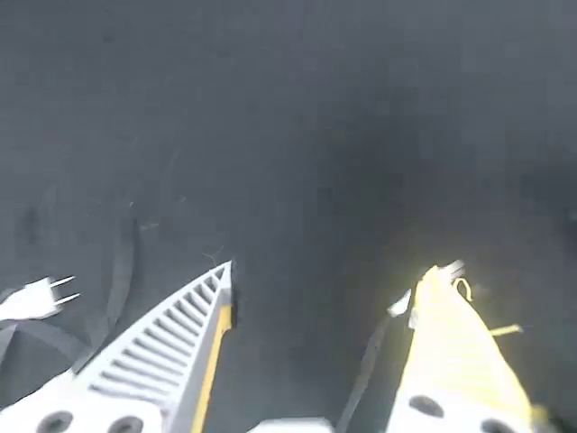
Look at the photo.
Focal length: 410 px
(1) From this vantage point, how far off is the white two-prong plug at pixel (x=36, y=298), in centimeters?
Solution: 28.2 centimeters.
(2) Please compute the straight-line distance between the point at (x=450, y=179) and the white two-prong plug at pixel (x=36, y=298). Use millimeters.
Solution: 315 millimeters.
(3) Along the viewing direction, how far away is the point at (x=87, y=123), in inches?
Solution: 12.3 inches.
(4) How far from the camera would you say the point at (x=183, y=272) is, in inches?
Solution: 11.7 inches.
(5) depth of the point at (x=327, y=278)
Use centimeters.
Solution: 30.4 centimeters.
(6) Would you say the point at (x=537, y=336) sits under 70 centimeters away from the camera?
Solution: Yes.
